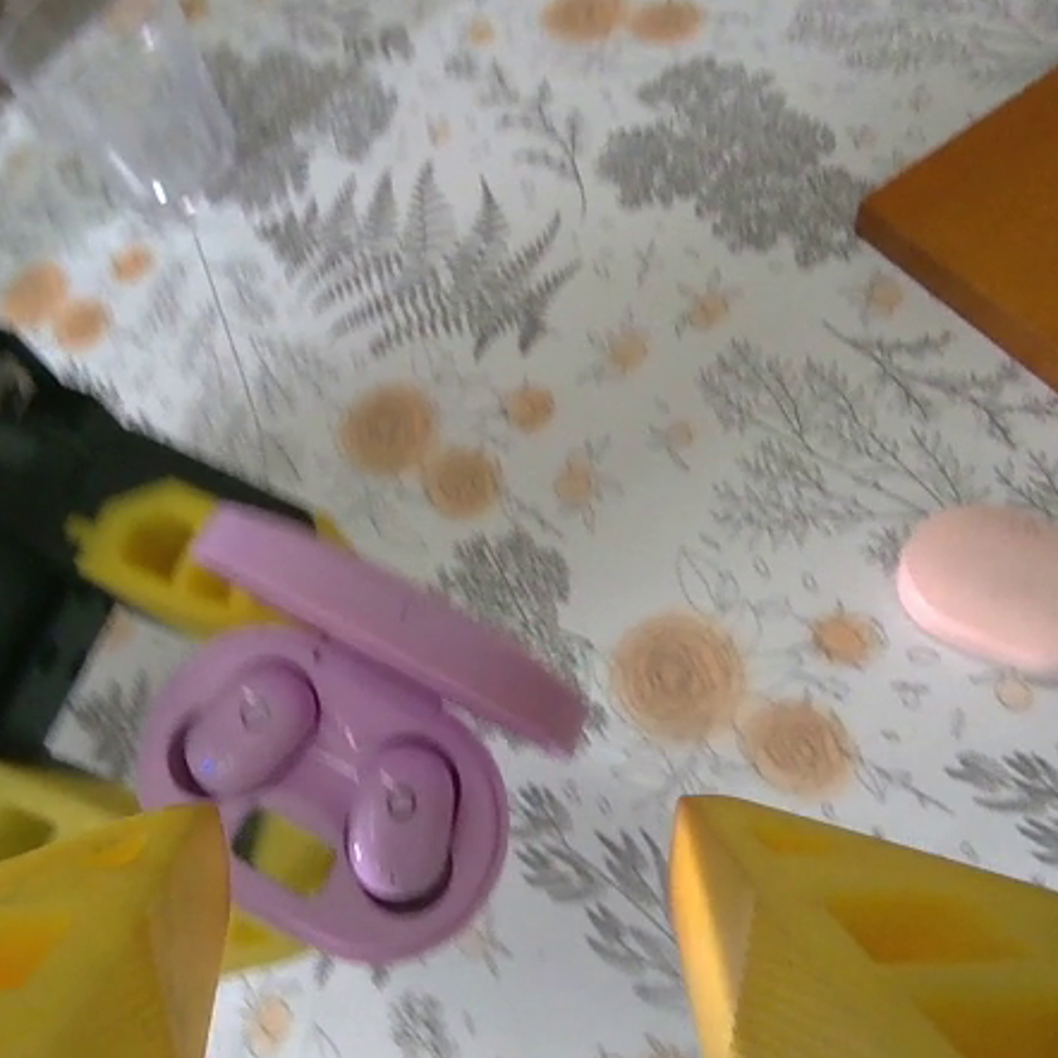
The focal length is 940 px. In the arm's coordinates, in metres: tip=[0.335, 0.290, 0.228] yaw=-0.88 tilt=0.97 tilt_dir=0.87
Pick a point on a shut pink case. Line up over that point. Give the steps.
Shut pink case: pixel (1013, 590)
Spot straight below the gripper: (625, 947)
Error right in the picture ≈ 0.122 m
Error up in the picture ≈ 0.086 m
Picture right, in the arm's axes = (cos(yaw), sin(yaw)) = (cos(-0.88), sin(-0.88)) = (0.637, -0.771)
Picture up, in the arm's axes = (-sin(yaw), cos(yaw)) = (0.771, 0.637)
Move = error right × picture right + error up × picture up = 0.122 × (0.637, -0.771) + 0.086 × (0.771, 0.637) = (0.144, -0.039) m
Target = tip + move = (0.335, 0.290) + (0.144, -0.039) = (0.479, 0.251) m
Distance to move = √(0.144² + (-0.039)²) = 0.149 m
Lined up before the move (within 0.02 m)? 0.149 ≥ 0.02, so no
